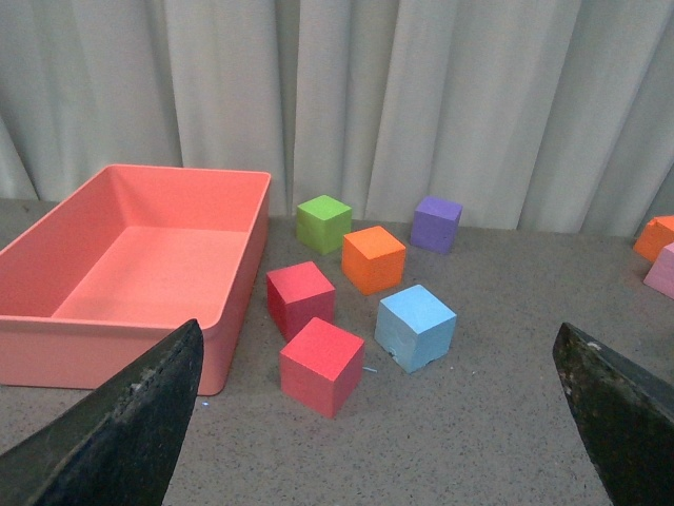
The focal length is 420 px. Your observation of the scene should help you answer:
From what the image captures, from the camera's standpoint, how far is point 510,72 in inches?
23.13

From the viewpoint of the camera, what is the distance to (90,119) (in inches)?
25.98

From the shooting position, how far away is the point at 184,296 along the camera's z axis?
1.745 ft

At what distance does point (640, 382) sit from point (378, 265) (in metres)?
0.461

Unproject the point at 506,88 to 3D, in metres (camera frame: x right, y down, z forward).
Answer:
(0.243, -0.246, 0.600)

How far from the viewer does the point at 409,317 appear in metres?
0.436

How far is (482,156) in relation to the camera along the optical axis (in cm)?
65.8

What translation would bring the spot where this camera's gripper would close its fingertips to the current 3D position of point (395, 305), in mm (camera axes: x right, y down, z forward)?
(53, 31, 350)

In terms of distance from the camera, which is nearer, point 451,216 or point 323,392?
point 323,392

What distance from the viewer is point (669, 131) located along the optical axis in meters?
0.636

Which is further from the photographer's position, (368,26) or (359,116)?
(359,116)

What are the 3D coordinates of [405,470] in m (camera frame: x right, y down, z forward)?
(0.060, 0.182, 0.359)

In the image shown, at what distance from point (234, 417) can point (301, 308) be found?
12.9cm

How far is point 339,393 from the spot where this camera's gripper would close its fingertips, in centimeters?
30.6

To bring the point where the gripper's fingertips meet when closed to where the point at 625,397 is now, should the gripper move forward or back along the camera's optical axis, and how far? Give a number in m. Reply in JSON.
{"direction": "back", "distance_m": 0.025}

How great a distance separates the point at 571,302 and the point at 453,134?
11.77 inches

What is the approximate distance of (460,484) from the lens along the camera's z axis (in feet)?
1.154

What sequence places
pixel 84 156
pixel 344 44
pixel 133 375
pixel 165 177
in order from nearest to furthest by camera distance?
1. pixel 133 375
2. pixel 344 44
3. pixel 165 177
4. pixel 84 156

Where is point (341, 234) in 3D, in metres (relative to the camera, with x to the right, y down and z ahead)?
(0.008, -0.038, 0.642)

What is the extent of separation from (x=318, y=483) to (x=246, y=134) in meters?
0.496

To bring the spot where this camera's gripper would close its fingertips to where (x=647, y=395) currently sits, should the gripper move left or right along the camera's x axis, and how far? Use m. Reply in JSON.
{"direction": "right", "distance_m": 0.044}

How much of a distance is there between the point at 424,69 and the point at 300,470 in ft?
1.687

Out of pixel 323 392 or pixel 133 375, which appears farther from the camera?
pixel 323 392

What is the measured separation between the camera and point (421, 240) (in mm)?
658

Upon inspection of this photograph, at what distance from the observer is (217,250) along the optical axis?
0.621 m

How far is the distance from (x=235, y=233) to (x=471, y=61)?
430 mm

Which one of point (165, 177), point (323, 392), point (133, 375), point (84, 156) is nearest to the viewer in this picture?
point (133, 375)
